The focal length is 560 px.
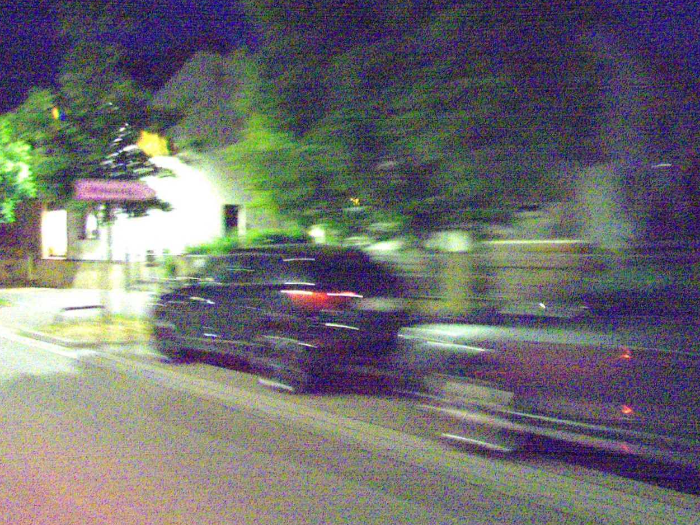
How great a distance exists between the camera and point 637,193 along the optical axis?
16074mm

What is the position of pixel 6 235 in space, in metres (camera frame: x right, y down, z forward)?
(-20.81, -1.62, 36.01)

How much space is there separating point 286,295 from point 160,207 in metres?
6.32

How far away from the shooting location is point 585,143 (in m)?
11.4

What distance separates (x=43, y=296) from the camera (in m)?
20.7

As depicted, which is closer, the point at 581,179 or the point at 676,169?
the point at 581,179

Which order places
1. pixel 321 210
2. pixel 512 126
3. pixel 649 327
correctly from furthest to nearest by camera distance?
1. pixel 321 210
2. pixel 512 126
3. pixel 649 327

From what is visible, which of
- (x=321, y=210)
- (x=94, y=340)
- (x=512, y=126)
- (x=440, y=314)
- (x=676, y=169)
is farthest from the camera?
(x=676, y=169)

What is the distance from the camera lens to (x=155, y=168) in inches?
429

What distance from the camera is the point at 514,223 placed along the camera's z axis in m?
11.1

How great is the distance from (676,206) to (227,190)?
17144 millimetres

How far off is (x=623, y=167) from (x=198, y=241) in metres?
15.7

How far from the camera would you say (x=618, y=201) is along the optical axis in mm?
14702

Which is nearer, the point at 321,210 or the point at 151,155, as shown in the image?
the point at 151,155

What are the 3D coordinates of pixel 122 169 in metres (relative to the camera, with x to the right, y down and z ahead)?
(-4.21, -1.70, 10.78)

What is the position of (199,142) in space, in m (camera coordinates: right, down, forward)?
(-2.85, -2.24, 10.91)

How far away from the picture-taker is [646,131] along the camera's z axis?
640 inches

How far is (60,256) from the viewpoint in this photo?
24.8m

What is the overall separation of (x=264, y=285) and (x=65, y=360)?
6.34m

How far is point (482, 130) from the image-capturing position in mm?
8137

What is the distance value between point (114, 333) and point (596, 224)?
11.1 metres

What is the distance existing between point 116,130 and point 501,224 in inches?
322

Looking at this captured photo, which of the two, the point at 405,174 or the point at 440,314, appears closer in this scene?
the point at 440,314
